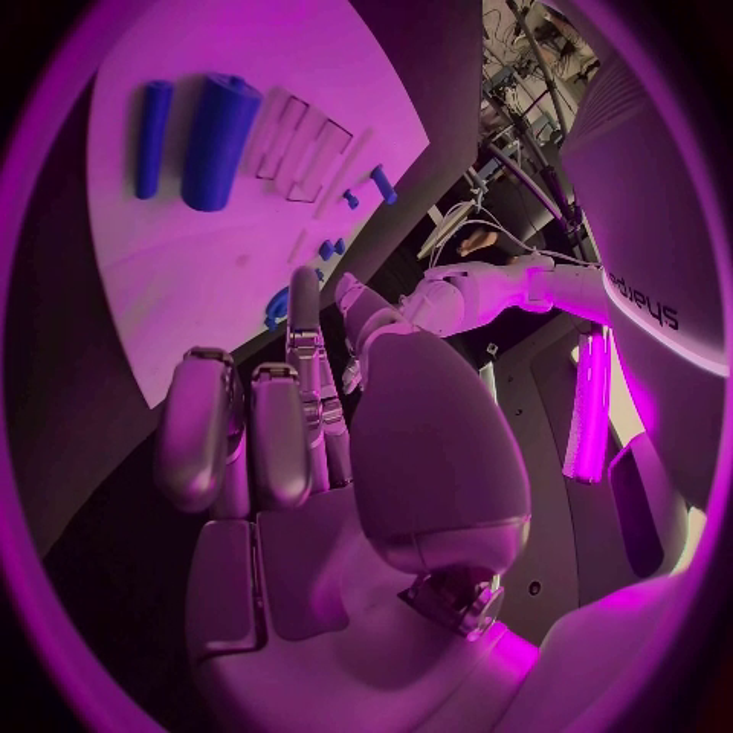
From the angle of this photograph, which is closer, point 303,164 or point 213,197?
point 213,197

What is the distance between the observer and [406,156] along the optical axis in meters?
0.250

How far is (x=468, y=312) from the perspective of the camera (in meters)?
0.363

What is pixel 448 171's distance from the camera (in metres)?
0.422

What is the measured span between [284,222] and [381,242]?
0.418 meters

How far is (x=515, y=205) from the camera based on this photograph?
106.9cm

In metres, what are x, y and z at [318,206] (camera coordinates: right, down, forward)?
(-0.051, -0.154, 0.218)

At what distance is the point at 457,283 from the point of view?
1.171 feet

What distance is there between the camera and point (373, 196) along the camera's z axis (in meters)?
0.287

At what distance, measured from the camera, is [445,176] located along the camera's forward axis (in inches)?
17.31

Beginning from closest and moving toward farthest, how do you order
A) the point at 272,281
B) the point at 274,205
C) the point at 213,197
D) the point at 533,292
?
the point at 213,197 → the point at 274,205 → the point at 272,281 → the point at 533,292

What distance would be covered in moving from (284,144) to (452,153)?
17.32 inches

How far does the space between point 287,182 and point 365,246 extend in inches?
15.23

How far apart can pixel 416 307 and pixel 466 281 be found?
0.115 meters

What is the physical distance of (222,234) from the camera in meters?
0.142

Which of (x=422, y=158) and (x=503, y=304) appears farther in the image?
(x=503, y=304)

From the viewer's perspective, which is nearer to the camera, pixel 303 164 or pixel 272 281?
pixel 303 164

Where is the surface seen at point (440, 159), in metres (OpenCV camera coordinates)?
(0.171, -0.355, 0.337)

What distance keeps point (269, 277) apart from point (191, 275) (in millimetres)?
126

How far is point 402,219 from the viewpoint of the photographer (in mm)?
520

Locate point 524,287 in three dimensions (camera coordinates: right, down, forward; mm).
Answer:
(374, -143, 368)

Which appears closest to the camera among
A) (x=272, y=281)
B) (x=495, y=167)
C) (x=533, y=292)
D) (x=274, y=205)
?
(x=274, y=205)

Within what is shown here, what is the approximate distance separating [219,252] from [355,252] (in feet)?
1.192
